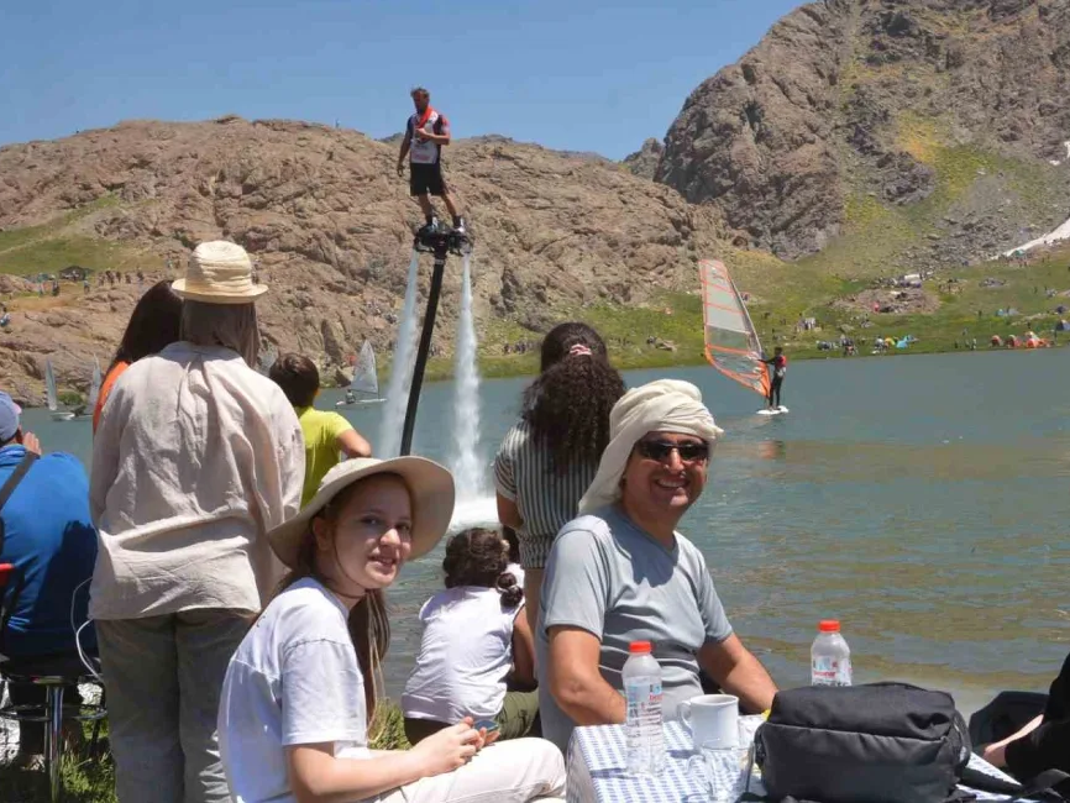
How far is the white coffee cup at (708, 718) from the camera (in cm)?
385.2
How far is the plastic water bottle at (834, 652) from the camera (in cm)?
430.9
